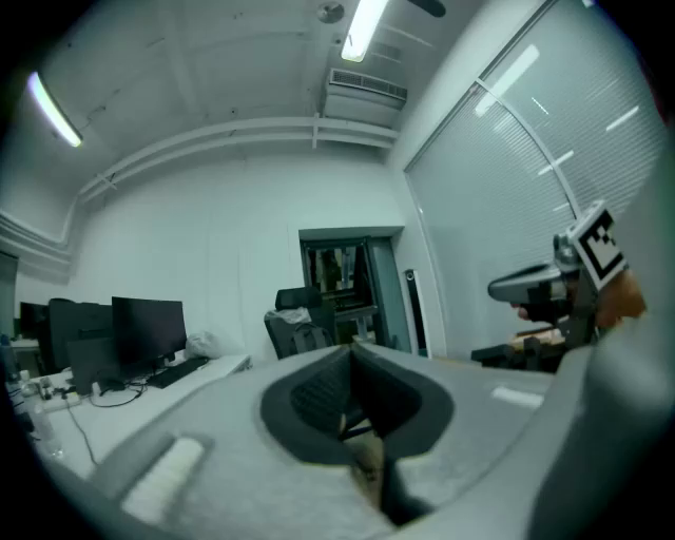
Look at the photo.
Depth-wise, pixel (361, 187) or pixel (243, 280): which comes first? Pixel (243, 280).
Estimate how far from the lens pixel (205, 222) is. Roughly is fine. I'd estimate 1.4 m.
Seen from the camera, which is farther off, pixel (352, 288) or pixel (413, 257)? Looks like pixel (352, 288).
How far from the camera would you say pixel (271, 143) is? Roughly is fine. I'd say 1.8 m.
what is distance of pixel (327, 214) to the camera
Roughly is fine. It's 1.7 m away.
